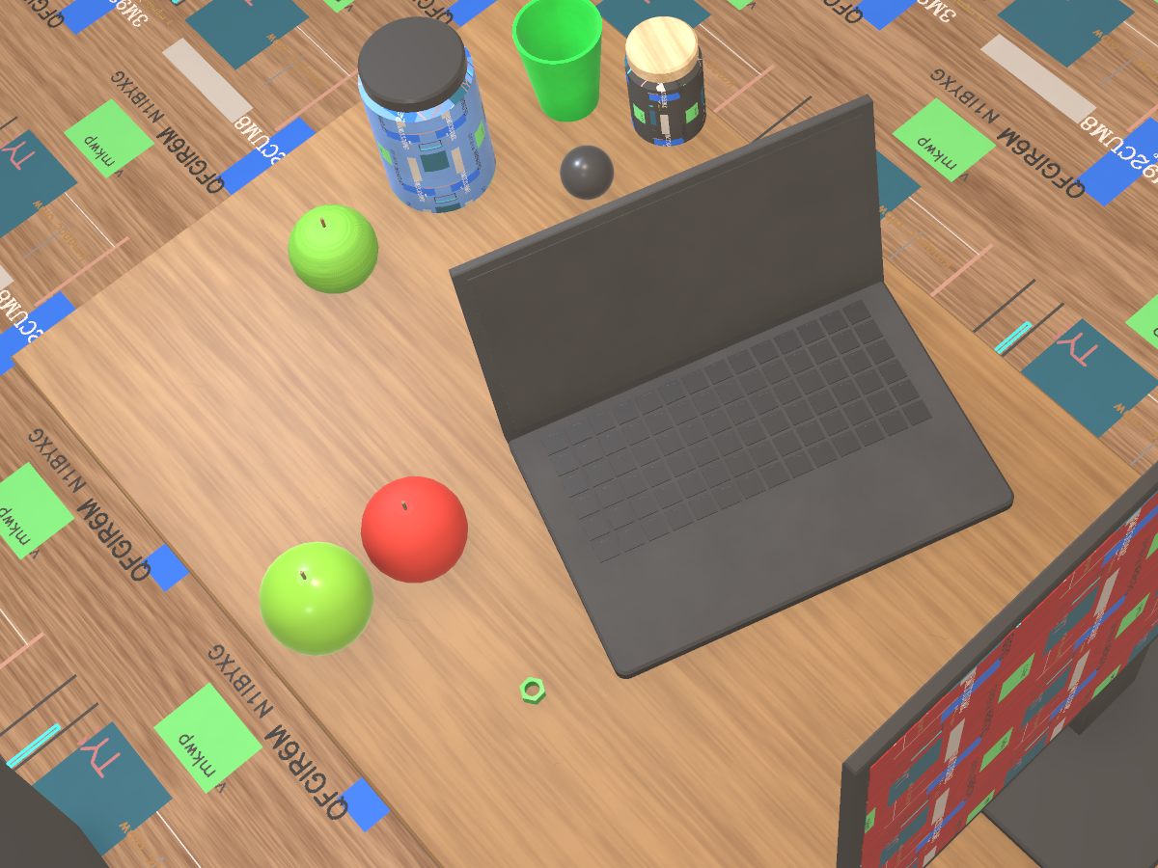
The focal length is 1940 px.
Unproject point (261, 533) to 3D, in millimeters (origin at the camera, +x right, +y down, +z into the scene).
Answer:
(-233, 74, 1431)

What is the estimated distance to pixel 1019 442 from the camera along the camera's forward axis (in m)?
1.403

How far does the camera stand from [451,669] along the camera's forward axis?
136.6 cm

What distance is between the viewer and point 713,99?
2529mm

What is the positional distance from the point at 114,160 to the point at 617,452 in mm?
1383

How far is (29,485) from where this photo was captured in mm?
2366

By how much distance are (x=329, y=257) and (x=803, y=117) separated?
1.170 m

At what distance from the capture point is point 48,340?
1.528 m

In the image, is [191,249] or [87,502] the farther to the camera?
[87,502]

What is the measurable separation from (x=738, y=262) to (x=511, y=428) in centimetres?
20.5

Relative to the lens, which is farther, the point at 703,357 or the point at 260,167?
the point at 260,167

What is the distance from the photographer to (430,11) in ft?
8.679

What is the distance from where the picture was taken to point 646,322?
1.391m

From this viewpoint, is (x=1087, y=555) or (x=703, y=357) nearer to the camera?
(x=1087, y=555)

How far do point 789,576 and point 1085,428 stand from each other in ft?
0.803

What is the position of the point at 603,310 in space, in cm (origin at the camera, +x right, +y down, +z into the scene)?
(1.7, -8.7, 136.4)

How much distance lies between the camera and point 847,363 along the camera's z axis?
143.2 cm
